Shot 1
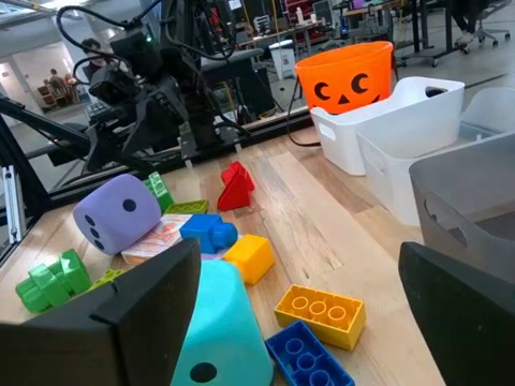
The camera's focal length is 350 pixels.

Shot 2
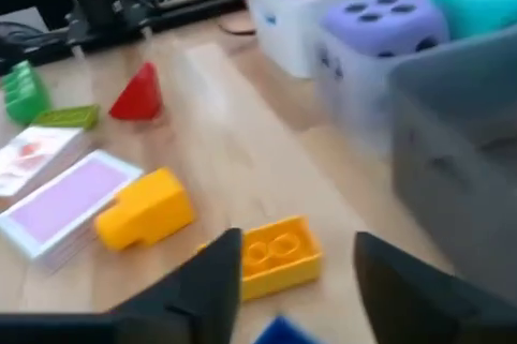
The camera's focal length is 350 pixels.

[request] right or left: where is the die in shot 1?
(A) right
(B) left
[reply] B
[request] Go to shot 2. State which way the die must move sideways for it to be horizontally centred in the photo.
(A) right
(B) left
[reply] B
